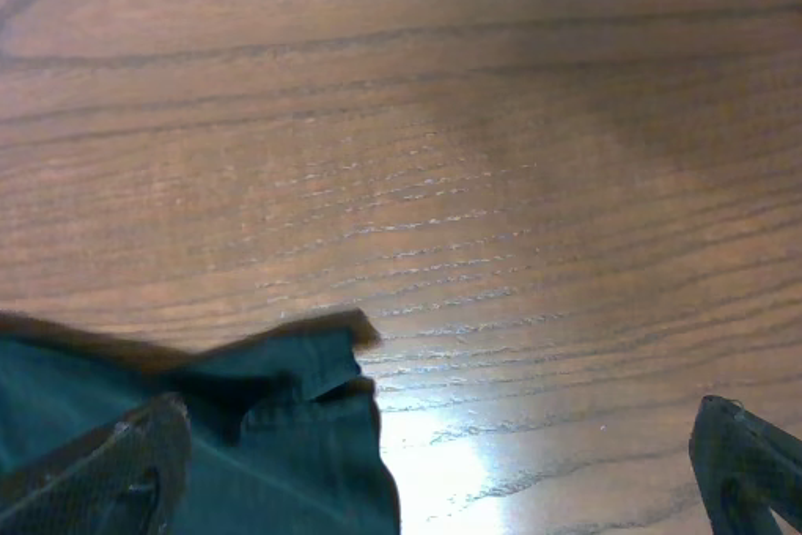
Measured from the fingertips, the dark cloth located at x=288, y=472 is 15 cm away.
